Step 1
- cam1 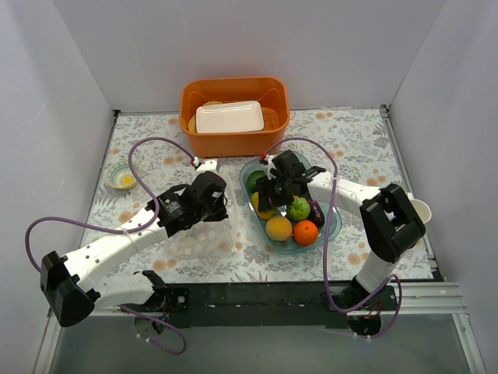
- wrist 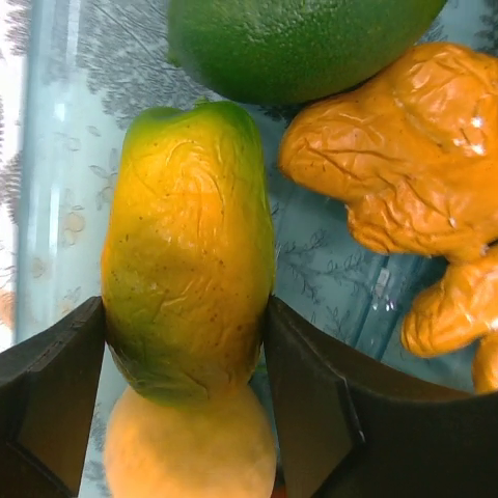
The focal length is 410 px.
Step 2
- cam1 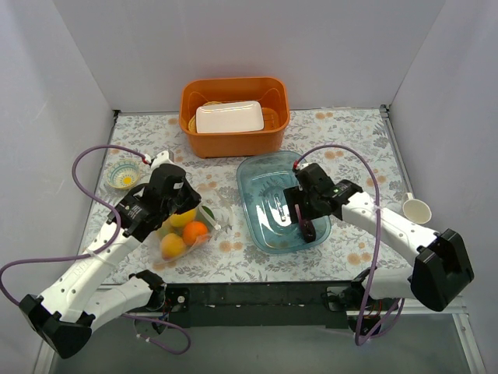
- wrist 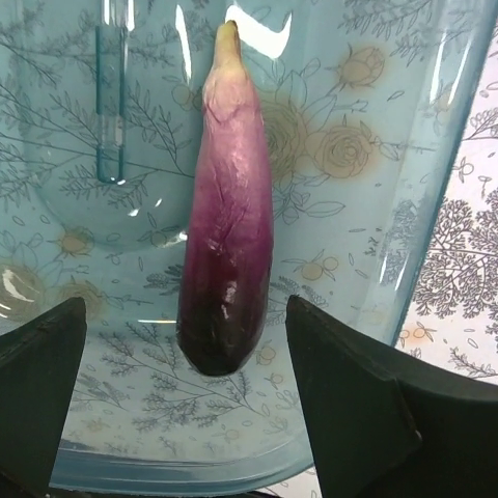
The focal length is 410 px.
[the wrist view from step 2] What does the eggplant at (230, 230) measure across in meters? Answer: 0.036
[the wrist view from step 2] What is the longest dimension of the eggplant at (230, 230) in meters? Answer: 0.144
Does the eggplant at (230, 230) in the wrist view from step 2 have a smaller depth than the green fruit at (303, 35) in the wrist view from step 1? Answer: no
